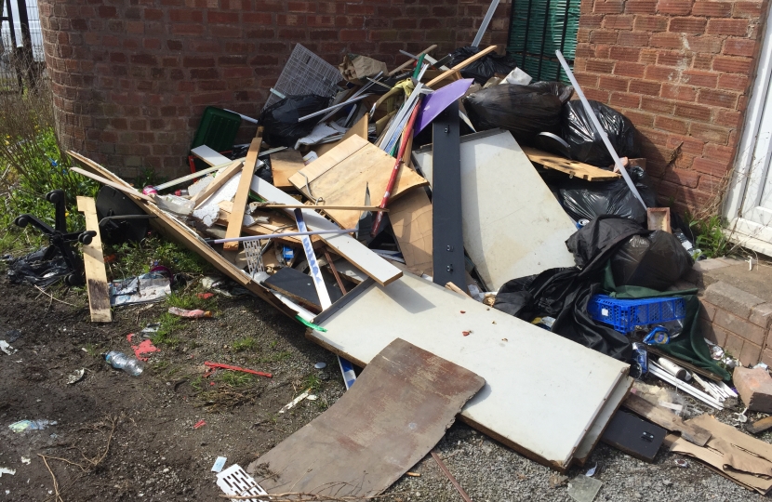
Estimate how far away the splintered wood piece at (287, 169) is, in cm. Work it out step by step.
Edges: (287, 149), (287, 189)
Physical size ≈ 32.8 cm
Size in pixels = 189 - 149 = 40 px
Focal length ≈ 620 px
Depth = focal length · physical size / size in pixels = 620 · 32.8 / 40 = 508.4 cm
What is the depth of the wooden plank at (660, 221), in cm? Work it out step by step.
Edges: (668, 207), (668, 232)
Physical size ≈ 17.9 cm
Size in pixels = 232 - 207 = 25 px
Depth = focal length · physical size / size in pixels = 620 · 17.9 / 25 = 443.9 cm
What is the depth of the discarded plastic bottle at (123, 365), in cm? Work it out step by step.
Edges: (104, 355), (143, 371)
Physical size ≈ 24.9 cm
Size in pixels = √((143 - 104)² + (371 - 355)²) = 42 px
Depth = focal length · physical size / size in pixels = 620 · 24.9 / 42 = 367.6 cm
